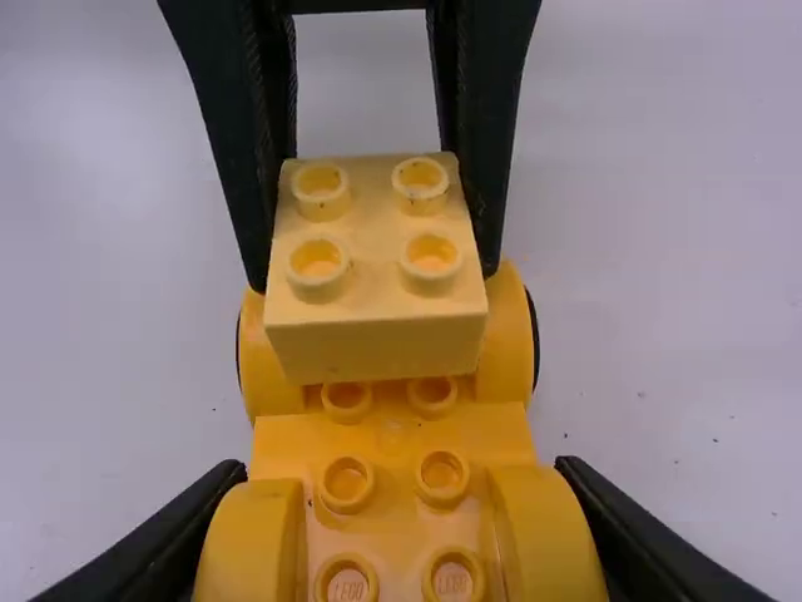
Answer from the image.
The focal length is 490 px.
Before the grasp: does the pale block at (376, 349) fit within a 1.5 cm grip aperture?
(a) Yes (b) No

b

